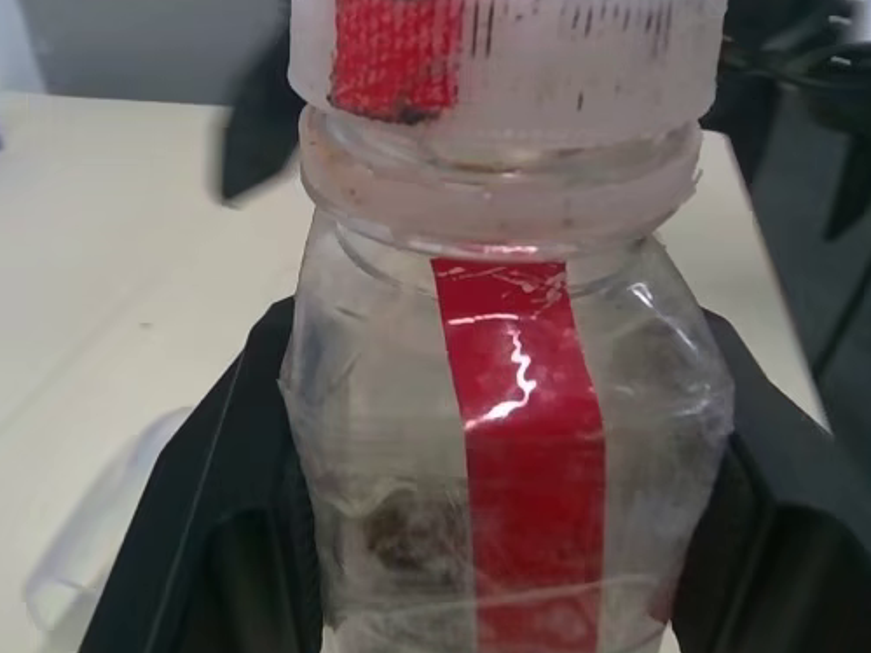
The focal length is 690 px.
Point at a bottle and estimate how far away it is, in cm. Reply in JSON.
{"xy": [508, 386], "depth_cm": 5.8}
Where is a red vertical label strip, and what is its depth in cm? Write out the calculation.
Location: (531, 418)
Edges: (467, 464), (604, 447)
Apparent size = sqrt((604 - 467)^2 + (464 - 447)^2) = 138 px
Real size ≈ 1.2 cm
Depth = focal length * real size / apparent size = 690 * 1.2 / 138 = 6.0 cm
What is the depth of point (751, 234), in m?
0.448
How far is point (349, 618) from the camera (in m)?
0.067
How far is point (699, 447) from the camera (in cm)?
6.1
